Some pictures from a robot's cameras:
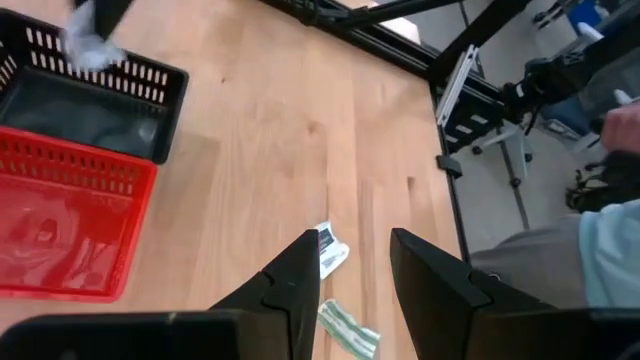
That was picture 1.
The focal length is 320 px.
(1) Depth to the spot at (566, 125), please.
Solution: 1.840 metres.
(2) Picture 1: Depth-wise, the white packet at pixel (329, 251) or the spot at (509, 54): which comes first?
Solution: The white packet at pixel (329, 251).
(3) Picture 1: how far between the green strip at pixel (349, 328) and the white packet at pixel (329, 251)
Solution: 0.085 metres.
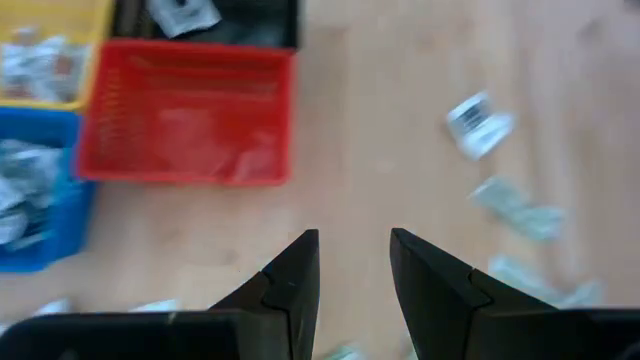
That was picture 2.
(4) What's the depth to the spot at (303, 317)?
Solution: 0.073 metres.
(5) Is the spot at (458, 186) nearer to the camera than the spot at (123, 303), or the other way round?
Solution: The spot at (123, 303).
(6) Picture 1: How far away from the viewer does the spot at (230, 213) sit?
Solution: 0.342 metres.
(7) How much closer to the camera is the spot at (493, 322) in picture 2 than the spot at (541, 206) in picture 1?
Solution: 2.254 metres.
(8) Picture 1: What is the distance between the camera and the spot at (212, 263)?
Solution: 0.312 metres.
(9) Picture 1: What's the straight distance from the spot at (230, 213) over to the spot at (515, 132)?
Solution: 2.493 metres.
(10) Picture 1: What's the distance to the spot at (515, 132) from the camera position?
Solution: 2.307 metres.
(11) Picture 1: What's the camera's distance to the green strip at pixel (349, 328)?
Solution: 0.346 metres.
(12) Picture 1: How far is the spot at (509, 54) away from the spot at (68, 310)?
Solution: 3.615 metres.
